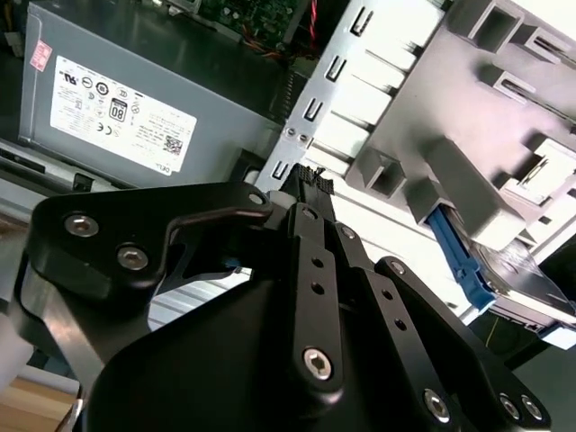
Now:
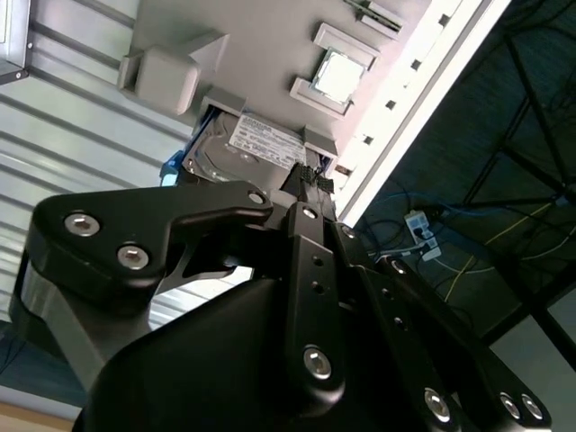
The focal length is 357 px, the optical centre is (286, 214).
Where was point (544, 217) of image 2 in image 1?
out of view
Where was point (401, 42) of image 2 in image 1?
out of view
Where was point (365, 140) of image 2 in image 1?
[543, 220]
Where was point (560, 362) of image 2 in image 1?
out of view
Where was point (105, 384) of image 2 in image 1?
on the gripper
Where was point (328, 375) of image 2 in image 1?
on the gripper
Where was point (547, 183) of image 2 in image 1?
out of view
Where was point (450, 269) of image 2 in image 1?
hidden
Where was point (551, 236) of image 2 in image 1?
out of view
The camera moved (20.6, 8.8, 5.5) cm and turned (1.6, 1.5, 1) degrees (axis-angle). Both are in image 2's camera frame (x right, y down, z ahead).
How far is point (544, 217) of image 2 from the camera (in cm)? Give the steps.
Same point in image 1: out of view, so can't triangulate
Depth by eye ≈ 128.4 cm
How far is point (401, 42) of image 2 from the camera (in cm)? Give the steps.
Same point in image 1: out of view, so can't triangulate
Depth by eye ≈ 30.0 cm
